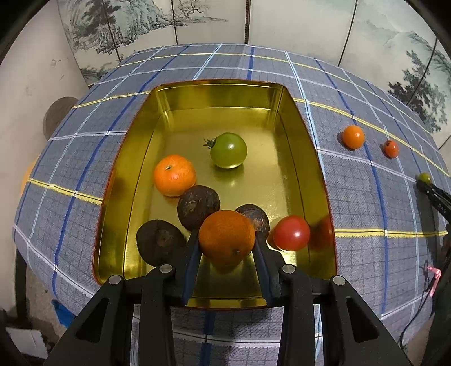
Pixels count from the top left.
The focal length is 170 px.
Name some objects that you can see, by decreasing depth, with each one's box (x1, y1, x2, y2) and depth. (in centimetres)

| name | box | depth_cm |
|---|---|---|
| gold metal tray | [93, 80, 336, 308] | 18.2 |
| green tomato | [204, 132, 247, 169] | 15.9 |
| red tomato | [272, 215, 310, 251] | 12.6 |
| red tomato | [309, 216, 334, 252] | 11.8 |

